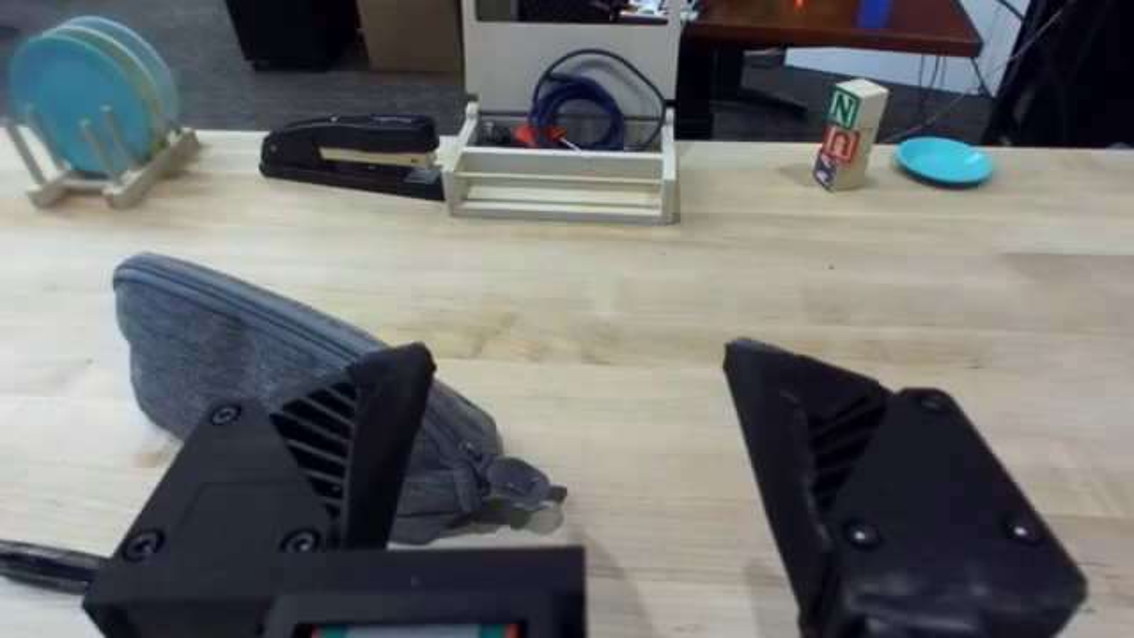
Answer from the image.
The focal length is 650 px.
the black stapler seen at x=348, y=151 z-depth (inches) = 21.9
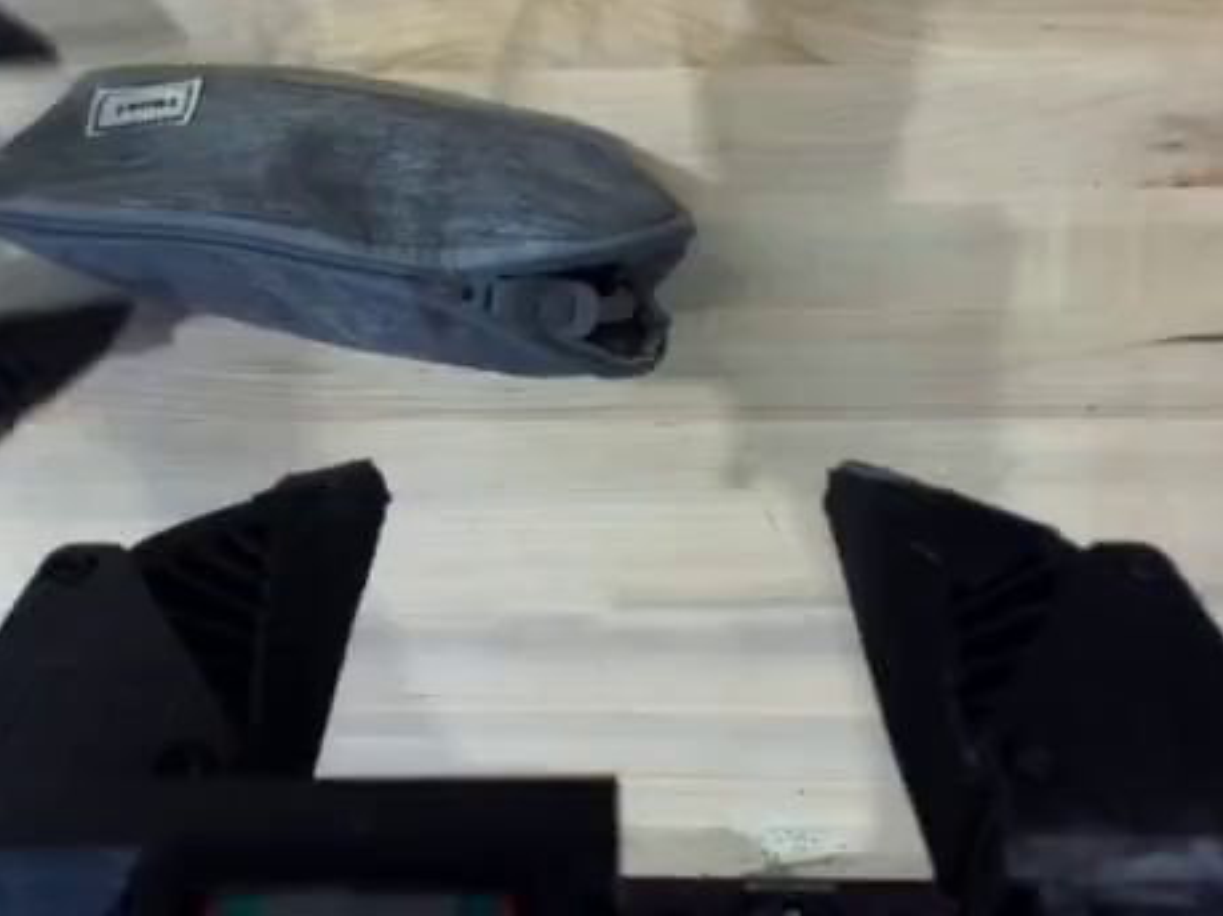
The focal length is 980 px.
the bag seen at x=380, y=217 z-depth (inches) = 11.8
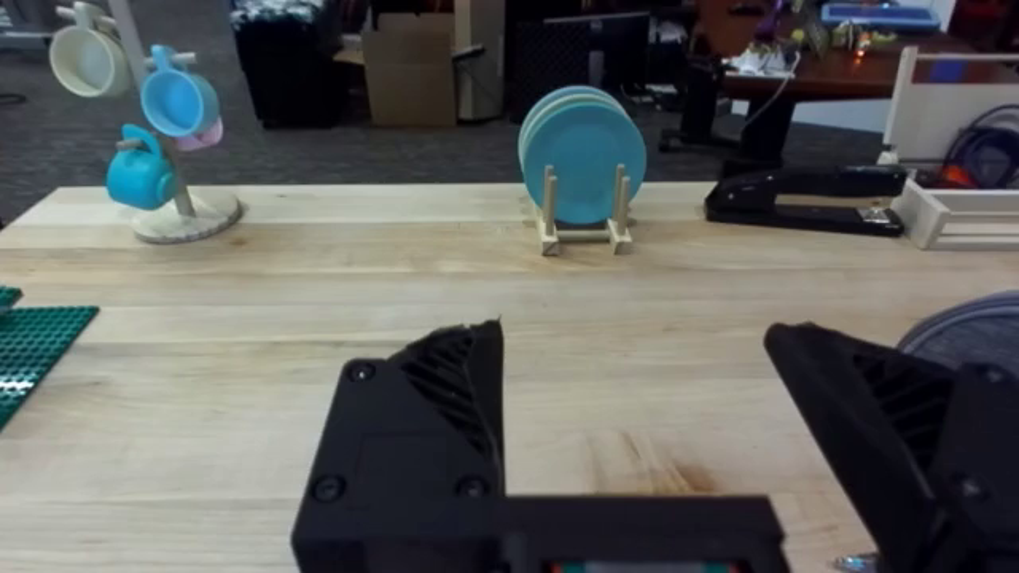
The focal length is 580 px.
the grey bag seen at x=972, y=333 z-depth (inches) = 13.4
